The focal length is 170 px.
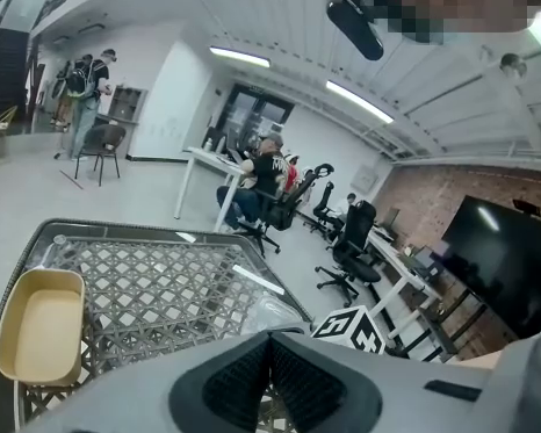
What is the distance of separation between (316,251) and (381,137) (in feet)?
10.472

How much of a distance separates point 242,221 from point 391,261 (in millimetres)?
1924

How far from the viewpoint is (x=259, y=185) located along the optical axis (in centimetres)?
173.8

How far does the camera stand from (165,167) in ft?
10.698

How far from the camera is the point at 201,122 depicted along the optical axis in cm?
418.5

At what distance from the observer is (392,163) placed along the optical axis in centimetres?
390.9

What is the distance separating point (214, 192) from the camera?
10.445 ft

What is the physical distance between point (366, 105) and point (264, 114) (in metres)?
2.782

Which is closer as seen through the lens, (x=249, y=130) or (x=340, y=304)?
(x=340, y=304)

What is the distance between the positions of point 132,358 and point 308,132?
491.8 centimetres

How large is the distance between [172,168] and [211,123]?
1.992 metres

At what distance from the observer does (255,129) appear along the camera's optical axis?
4569 mm

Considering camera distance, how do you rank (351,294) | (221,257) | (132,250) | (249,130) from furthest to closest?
(249,130) > (351,294) > (221,257) > (132,250)

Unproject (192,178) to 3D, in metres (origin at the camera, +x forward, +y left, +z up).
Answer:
(3.377, 1.560, 0.804)

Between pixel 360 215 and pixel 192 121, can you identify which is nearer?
pixel 360 215

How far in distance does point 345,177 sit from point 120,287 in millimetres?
4730

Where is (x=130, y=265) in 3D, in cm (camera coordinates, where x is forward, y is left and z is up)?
(30.2, 29.8, -9.3)

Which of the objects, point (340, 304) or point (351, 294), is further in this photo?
point (351, 294)

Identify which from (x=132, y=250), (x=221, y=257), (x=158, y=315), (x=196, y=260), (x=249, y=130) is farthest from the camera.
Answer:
(x=249, y=130)

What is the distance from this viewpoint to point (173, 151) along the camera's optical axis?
12.368 feet

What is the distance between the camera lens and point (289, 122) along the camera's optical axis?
4.399 metres

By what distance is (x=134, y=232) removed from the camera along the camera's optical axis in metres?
0.384

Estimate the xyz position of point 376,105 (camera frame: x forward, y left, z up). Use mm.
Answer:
(2623, -1816, 2000)
